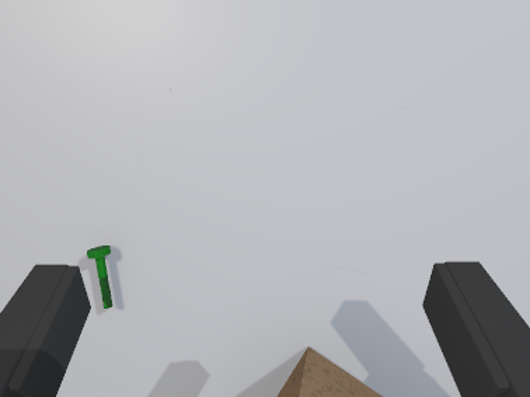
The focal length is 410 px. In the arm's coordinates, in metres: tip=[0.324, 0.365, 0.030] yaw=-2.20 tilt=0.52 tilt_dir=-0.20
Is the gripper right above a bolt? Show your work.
Bolt: pixel (103, 272)
Spot straight below the gripper: (300, 208)
Gap right in the picture ≈ -0.084 m
Gap up in the picture ≈ -0.030 m
Picture right, in the arm's axes = (cos(yaw), sin(yaw)) = (cos(-2.20), sin(-2.20)) = (-0.589, -0.808)
Picture up, in the arm's axes = (-sin(yaw), cos(yaw)) = (0.808, -0.589)
Move = gap right · picture right + gap up · picture up = -0.084 · (-0.589, -0.808) + (-0.030) · (0.808, -0.589) = (0.025, 0.086) m
Goal = tip + move = (0.324, 0.365) + (0.025, 0.086) = (0.349, 0.451) m
Length of the move = √(0.025² + 0.086²) = 0.090 m
Lined up (within 0.02 m)? 0.090 ≥ 0.02, so no
